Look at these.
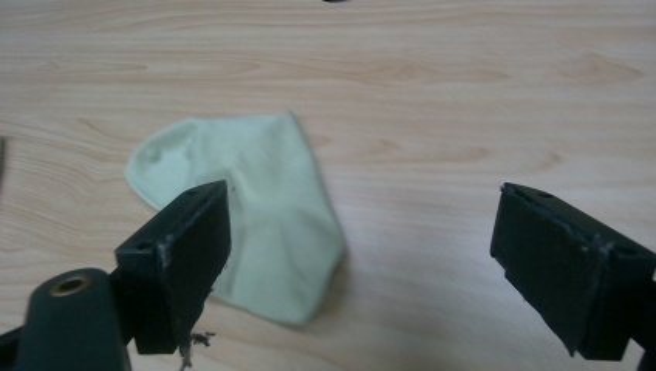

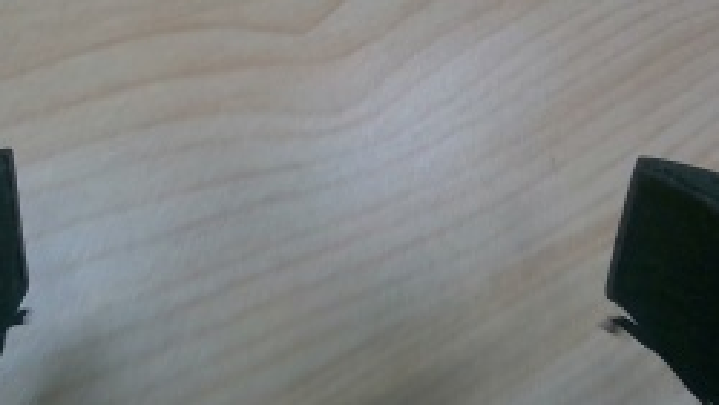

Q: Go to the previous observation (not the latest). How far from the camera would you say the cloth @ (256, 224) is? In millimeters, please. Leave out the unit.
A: 174
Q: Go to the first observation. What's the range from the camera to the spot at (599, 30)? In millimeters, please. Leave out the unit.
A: 210
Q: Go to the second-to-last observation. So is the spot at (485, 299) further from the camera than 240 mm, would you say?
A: nope
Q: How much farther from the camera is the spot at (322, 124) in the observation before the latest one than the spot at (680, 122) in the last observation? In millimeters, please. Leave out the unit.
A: 36
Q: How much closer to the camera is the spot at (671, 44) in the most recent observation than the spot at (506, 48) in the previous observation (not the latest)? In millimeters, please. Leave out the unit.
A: 31
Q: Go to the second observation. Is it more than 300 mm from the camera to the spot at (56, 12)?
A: nope
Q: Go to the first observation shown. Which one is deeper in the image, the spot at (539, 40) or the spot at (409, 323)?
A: spot at (539, 40)
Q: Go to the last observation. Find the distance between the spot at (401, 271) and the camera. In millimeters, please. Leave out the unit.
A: 129
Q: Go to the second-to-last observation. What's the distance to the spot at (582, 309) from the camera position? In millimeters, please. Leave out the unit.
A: 67
